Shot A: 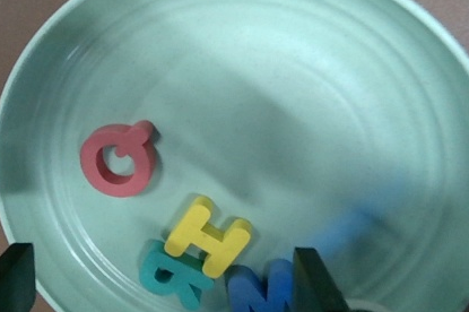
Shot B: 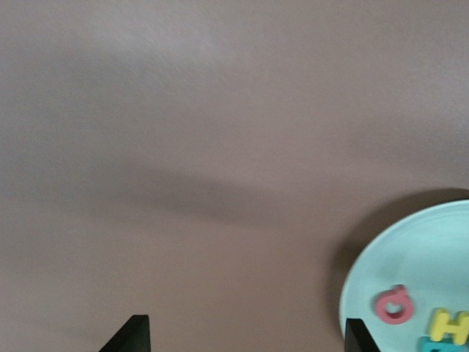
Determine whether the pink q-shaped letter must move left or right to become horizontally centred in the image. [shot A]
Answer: right
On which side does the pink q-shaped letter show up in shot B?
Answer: right
